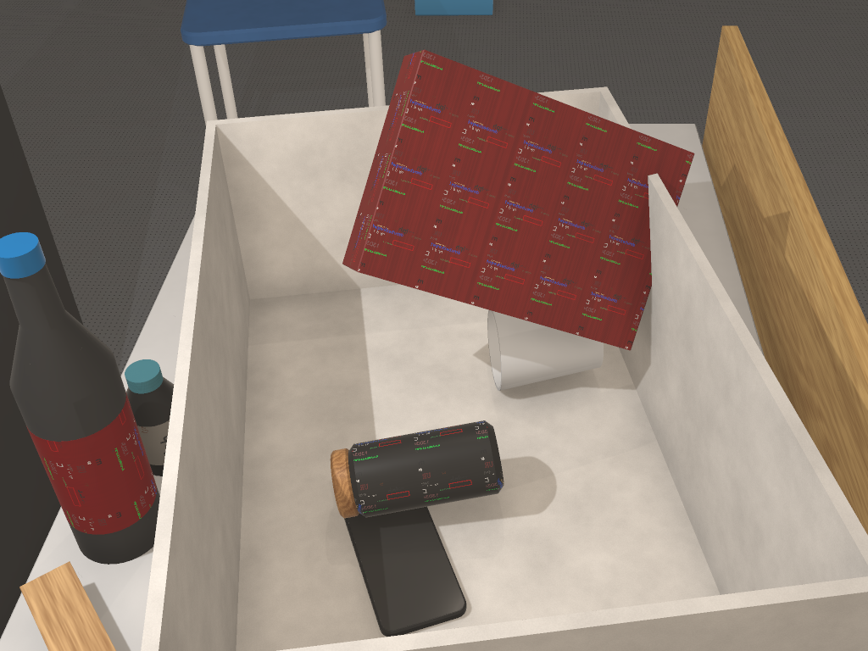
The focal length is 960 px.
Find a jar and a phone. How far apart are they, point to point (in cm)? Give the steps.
Jar: at (417, 470), depth ≈ 78.4 cm
Phone: at (405, 570), depth ≈ 78.1 cm
Difference across the image ≈ 8.1 cm
Depth difference = 78.4 − 78.1 = 0.3 cm
Total distance = √(difference across the image² + depth difference²) = √(8.1² + 0.3²) = 8.1 cm
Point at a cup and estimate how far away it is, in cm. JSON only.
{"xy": [536, 352], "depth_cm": 90.3}
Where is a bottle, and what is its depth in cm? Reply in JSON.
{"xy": [78, 414], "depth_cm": 70.2}
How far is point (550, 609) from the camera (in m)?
0.758
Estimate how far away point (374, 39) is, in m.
2.075
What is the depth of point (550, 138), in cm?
80.5
